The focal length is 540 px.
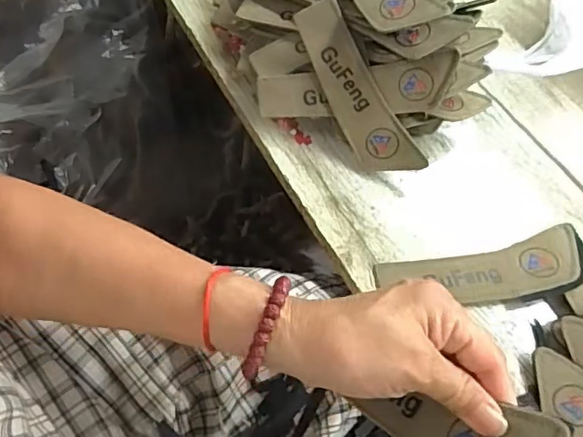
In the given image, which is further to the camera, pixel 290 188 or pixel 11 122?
pixel 11 122

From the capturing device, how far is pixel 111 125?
0.827 meters

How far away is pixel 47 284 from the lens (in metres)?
0.292

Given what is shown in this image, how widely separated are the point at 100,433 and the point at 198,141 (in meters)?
0.575

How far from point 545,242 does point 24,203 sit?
0.385 m

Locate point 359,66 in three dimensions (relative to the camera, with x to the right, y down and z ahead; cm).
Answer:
(5.2, -12.4, 44.2)

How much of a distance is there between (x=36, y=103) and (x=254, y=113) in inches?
17.13

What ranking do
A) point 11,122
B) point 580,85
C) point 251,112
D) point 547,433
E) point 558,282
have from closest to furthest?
point 547,433
point 558,282
point 251,112
point 580,85
point 11,122

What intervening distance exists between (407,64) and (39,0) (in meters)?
0.670

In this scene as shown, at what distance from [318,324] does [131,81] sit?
653 mm

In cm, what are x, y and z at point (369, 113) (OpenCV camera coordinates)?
(6.1, -8.7, 45.1)

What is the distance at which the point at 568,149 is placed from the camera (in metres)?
0.520

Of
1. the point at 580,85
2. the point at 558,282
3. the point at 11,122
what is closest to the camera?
the point at 558,282

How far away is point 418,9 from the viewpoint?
410mm

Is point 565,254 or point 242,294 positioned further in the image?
point 565,254

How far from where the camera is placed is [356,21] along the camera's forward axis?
43.9 centimetres

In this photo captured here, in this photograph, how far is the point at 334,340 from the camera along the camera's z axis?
27.0cm

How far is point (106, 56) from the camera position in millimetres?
822

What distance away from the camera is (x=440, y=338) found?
283 mm

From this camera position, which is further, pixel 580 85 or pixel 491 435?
pixel 580 85

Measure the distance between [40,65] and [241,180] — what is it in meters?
0.381

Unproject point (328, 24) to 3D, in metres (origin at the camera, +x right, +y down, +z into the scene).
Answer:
(0.028, -0.157, 0.434)

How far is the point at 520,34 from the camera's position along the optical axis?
1.855ft
